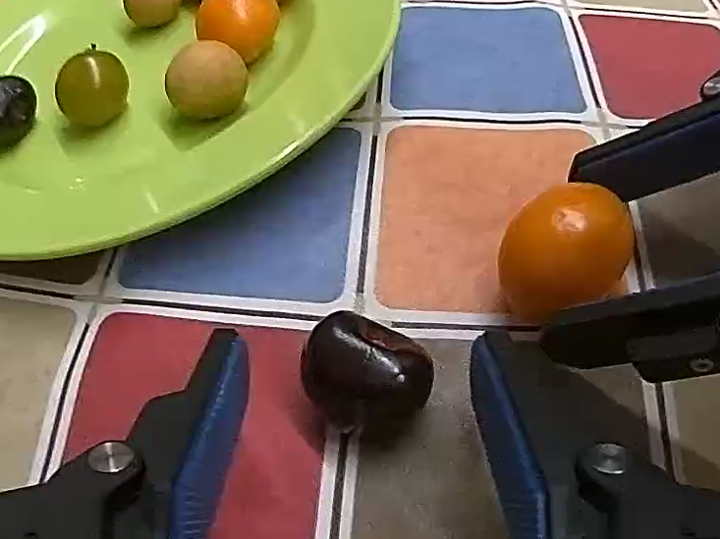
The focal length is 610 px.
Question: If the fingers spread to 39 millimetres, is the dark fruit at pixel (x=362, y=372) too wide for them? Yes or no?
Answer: No

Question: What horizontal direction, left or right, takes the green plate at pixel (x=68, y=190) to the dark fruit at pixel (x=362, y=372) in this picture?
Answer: Right

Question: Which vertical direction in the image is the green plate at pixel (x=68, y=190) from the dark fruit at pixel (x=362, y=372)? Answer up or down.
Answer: Up

